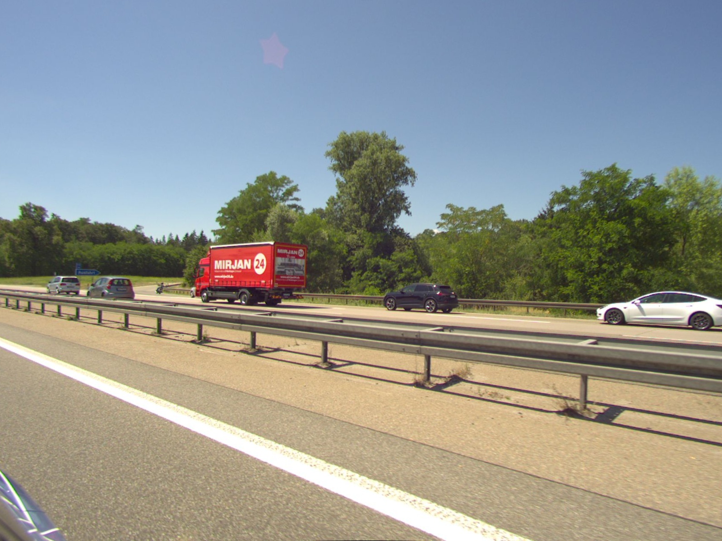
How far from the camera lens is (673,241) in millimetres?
24905

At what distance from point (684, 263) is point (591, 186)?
6284 mm

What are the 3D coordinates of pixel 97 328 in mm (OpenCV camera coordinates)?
(-7713, 1644, 13332)

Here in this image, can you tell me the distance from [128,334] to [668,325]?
18.6 metres

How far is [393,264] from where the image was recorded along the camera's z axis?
79089 mm

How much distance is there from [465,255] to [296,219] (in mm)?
21679

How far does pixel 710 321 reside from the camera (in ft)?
53.0

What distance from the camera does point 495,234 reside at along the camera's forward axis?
3074 cm

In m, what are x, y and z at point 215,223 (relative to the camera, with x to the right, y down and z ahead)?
(-22.44, -7.08, 69.77)

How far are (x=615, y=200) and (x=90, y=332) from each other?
25525mm

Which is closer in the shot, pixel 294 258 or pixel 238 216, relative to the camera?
pixel 294 258

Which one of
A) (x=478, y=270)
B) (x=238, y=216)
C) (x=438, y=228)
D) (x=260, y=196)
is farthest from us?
(x=238, y=216)

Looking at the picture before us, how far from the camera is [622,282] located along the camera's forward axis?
24425 mm

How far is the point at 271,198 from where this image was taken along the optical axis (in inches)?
2698

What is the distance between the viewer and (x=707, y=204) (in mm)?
23838

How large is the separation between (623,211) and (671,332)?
11.5 meters

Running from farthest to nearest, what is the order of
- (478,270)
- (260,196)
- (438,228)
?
(260,196) > (438,228) > (478,270)

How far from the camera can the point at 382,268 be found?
259 feet

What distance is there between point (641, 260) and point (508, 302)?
8.75m

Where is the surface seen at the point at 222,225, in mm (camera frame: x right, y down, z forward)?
(-20176, -6446, 65985)

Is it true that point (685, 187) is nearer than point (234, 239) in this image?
Yes

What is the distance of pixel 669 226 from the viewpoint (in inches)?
944

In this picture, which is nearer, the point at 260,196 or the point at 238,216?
the point at 260,196
